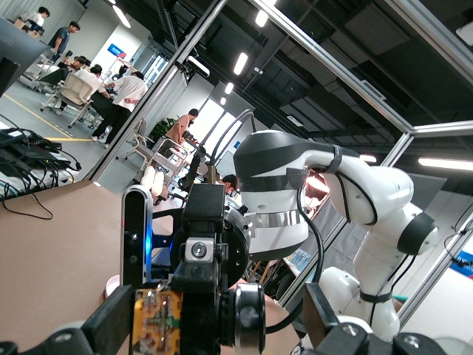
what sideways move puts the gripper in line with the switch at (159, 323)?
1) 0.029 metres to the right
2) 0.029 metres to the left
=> 2
